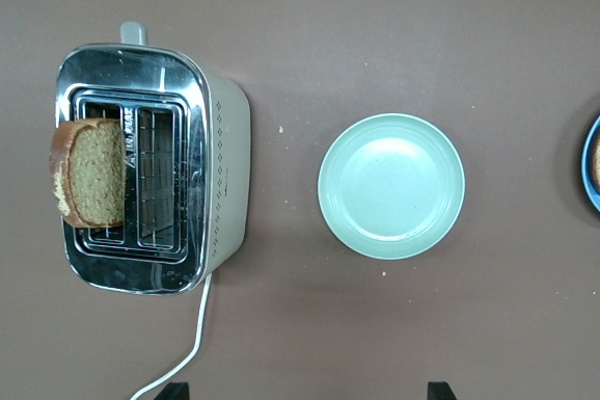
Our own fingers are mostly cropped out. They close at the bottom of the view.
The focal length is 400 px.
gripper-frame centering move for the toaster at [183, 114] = Left 13.6 centimetres, up 16.1 centimetres
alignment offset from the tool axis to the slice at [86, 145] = Left 22.0 centimetres, up 12.9 centimetres
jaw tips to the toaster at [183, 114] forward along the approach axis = 23.5 centimetres
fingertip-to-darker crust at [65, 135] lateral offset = Left 22.8 centimetres
